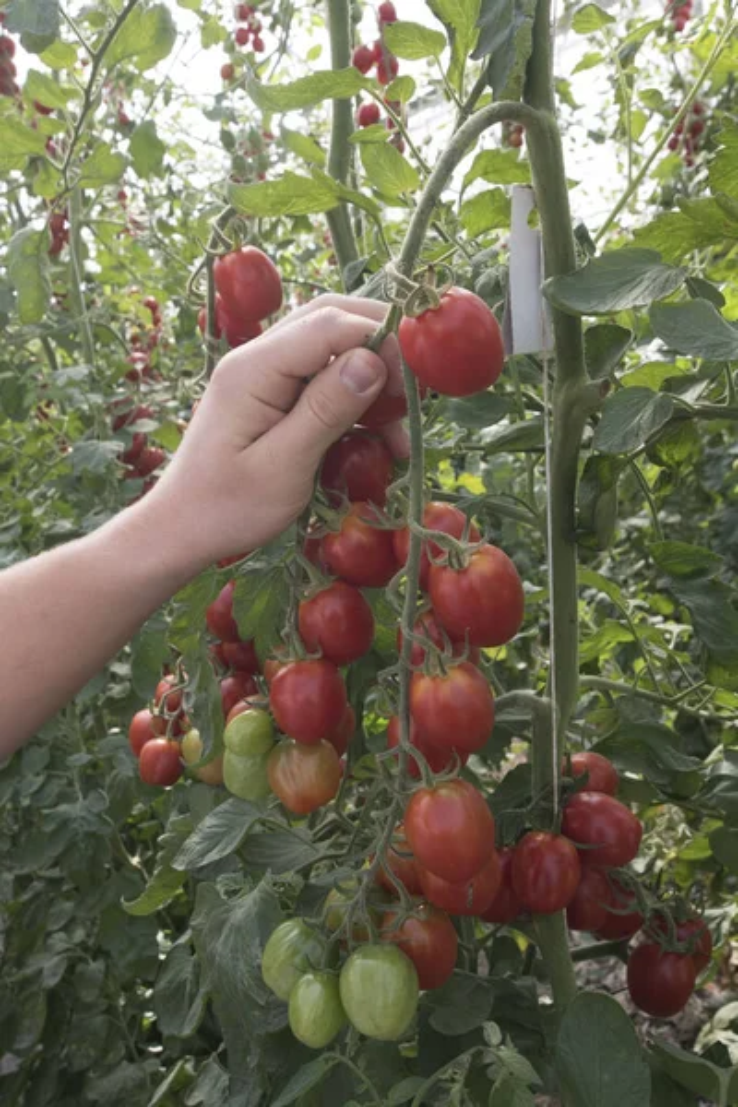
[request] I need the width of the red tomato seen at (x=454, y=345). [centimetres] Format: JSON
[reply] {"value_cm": 4.3}
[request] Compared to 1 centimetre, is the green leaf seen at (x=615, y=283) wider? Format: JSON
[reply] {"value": true}
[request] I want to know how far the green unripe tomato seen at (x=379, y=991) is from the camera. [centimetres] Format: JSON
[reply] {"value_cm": 74.8}
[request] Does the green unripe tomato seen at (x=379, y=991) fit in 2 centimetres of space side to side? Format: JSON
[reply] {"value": false}
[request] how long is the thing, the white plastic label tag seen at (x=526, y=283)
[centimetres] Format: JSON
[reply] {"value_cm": 8.4}
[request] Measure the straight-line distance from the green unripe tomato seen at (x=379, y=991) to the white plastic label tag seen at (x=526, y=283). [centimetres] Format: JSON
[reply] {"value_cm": 35.2}
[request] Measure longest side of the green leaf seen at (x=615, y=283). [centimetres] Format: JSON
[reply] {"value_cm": 6.7}
